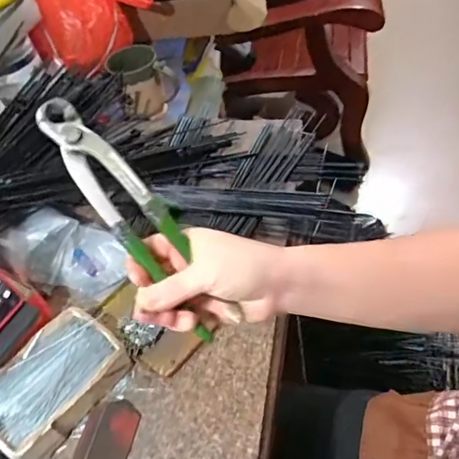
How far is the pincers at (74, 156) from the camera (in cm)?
34.1
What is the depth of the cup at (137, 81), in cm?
81.3
